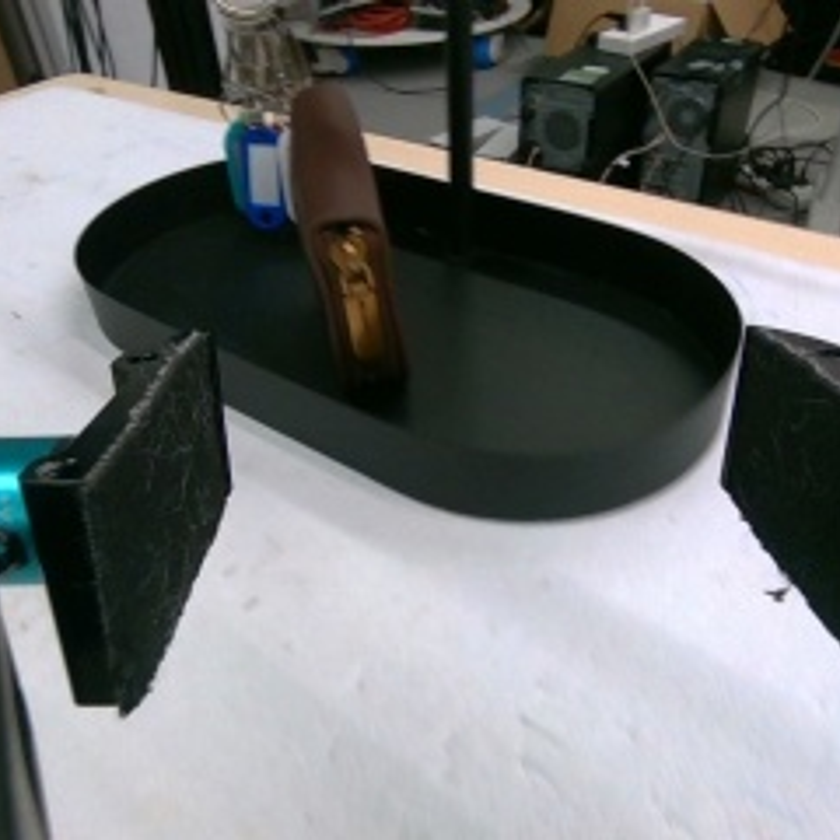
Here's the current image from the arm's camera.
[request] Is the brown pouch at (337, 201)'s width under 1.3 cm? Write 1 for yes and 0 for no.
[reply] 0
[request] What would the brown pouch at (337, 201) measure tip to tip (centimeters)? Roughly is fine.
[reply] 11
